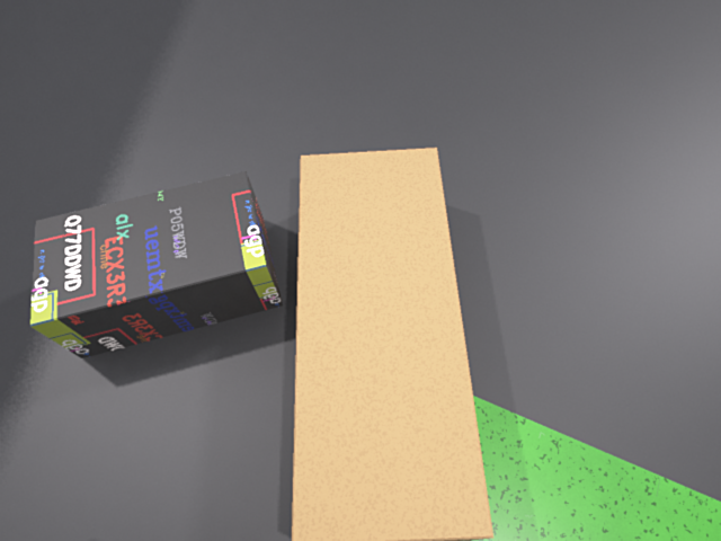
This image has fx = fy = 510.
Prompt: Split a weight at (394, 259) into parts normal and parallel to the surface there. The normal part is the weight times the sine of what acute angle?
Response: 90°

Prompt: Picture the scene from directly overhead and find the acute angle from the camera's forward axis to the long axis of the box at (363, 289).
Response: 2°

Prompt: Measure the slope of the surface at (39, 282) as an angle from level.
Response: 0°

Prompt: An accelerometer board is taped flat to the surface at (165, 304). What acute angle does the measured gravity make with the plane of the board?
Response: 0°

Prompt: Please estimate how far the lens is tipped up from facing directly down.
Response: 29°

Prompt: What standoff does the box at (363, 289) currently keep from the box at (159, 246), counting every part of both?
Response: 1.8 cm

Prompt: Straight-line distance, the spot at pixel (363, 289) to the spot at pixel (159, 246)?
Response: 12.4 cm

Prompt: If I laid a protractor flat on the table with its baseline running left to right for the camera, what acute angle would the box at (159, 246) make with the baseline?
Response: 15°

